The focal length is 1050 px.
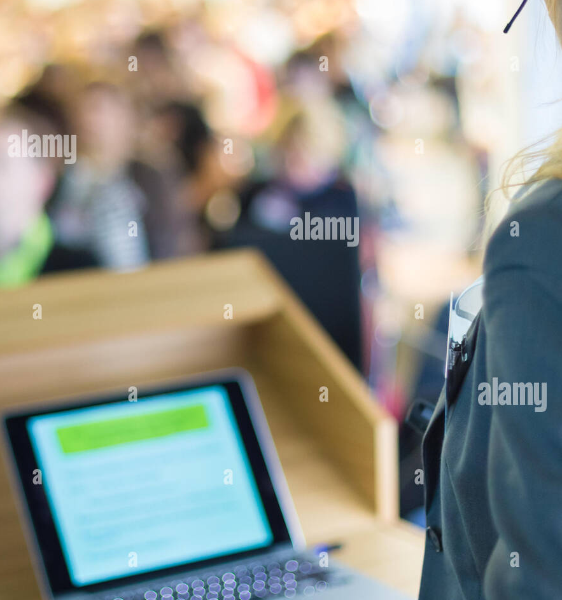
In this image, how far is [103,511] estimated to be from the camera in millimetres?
1340

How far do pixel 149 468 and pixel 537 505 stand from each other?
31.4 inches

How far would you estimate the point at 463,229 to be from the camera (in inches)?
142

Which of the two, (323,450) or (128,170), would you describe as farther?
(128,170)

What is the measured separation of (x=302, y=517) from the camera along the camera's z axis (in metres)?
1.55

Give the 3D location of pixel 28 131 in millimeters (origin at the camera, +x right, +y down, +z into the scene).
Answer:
(-806, -542, 3379)

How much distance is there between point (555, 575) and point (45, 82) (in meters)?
3.38

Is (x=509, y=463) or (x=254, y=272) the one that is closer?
(x=509, y=463)

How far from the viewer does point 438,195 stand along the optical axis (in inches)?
146

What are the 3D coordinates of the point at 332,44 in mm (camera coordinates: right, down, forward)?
(238, -1184, 4807)

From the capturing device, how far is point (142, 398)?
4.60 ft

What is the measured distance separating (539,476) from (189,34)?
6.34m

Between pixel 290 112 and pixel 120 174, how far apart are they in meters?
0.83

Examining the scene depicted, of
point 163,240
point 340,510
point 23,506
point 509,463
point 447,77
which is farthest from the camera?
point 447,77

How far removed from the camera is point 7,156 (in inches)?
122

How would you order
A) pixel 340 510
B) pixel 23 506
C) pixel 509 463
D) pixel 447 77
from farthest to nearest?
pixel 447 77, pixel 340 510, pixel 23 506, pixel 509 463

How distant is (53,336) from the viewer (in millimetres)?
1491

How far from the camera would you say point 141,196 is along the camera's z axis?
3531 millimetres

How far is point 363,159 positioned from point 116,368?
2.83 m

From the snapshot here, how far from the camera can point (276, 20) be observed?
8.19 metres

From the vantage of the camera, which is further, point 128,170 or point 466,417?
point 128,170

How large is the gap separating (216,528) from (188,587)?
3.7 inches

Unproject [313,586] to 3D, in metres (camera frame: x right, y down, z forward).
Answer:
(0.04, 0.36, 1.34)
